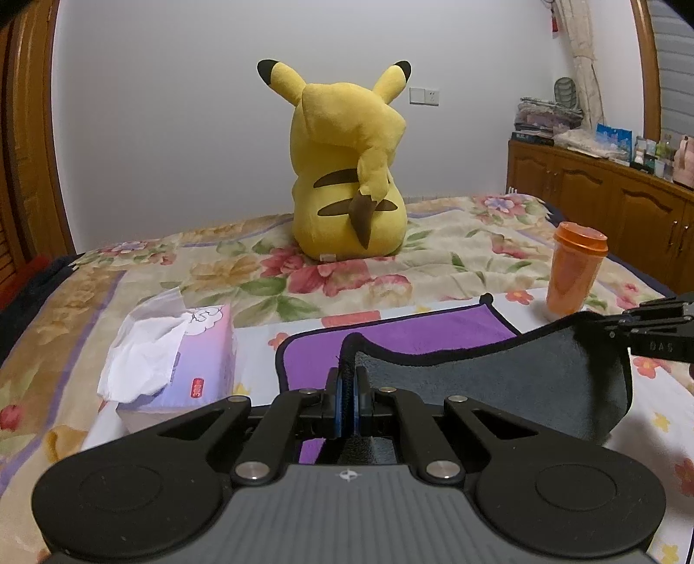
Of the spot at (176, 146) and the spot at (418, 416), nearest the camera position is the spot at (418, 416).
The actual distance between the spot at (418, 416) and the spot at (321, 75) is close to 1.7 meters.
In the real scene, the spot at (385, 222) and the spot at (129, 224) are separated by 1.5 meters, point to point.
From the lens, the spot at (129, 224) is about 1.4 meters away.
